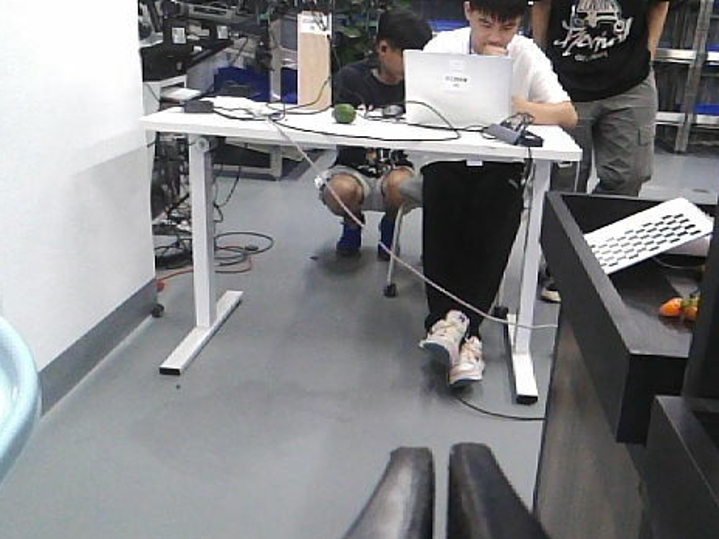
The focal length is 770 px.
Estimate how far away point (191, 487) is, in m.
1.780
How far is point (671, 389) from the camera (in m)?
0.773
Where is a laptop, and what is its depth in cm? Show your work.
Position in the image: (459, 90)
Opposite edges: (405, 87), (510, 94)
Size in pixels = √((510 - 405)² + (94 - 87)²) = 105 px
Actual size ≈ 30.5 cm
Distance from the camera = focal length · actual size / size in pixels = 770 · 30.5 / 105 = 223.7 cm
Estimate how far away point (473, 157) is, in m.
2.152
